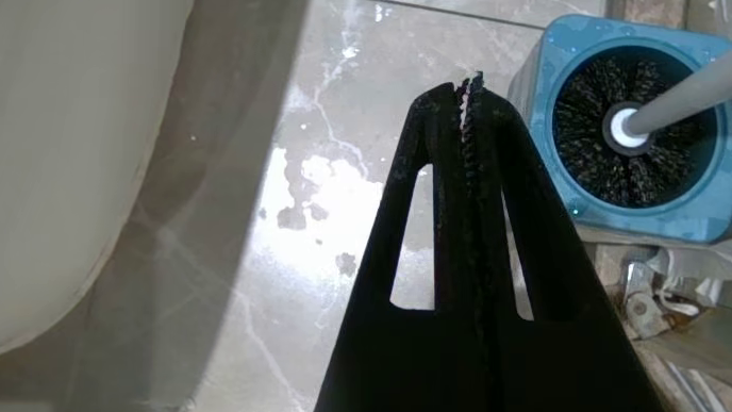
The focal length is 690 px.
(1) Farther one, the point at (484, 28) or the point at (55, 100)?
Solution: point at (484, 28)
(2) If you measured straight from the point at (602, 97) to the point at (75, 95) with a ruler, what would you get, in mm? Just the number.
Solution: 297
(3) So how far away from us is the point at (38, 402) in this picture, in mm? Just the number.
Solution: 528
